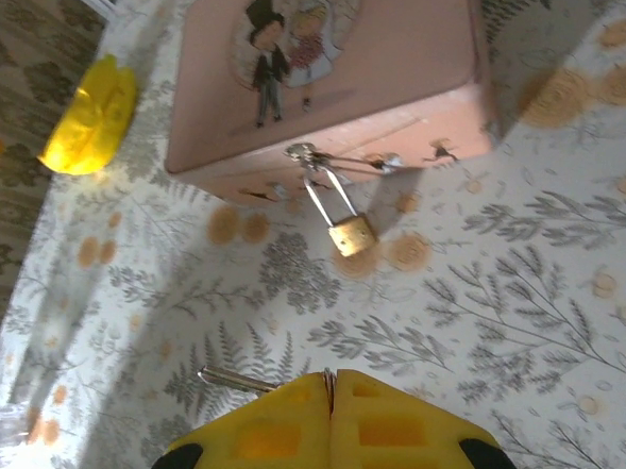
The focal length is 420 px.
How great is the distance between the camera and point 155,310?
420 mm

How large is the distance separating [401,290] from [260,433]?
0.235m

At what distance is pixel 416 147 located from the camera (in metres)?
0.279

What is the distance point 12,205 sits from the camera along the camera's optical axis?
2.080ft

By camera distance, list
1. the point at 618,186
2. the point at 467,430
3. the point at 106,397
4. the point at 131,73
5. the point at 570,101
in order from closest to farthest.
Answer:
the point at 467,430, the point at 618,186, the point at 570,101, the point at 106,397, the point at 131,73

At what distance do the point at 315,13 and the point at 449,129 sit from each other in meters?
0.128

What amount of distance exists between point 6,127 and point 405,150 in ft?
2.052

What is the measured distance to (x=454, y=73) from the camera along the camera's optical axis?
8.78 inches

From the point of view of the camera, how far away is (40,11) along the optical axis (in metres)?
0.647

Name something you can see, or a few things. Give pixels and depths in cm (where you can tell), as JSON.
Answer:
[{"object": "key", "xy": [236, 381]}, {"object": "hasp", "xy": [313, 154], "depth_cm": 28.5}, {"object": "padlock", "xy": [352, 234], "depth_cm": 30.5}, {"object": "pink box", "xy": [332, 67], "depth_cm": 27.0}]

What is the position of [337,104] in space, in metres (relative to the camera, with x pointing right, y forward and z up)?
(0.015, 0.260, 0.081)

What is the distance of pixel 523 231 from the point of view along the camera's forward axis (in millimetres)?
264

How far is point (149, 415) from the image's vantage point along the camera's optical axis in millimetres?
386

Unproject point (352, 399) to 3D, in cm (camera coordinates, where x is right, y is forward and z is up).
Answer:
(0.7, 7.6, -3.0)

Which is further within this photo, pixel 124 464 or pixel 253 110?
pixel 124 464

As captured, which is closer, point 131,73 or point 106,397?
point 106,397

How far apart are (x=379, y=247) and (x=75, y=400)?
14.64 inches

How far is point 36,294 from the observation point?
54.4 centimetres
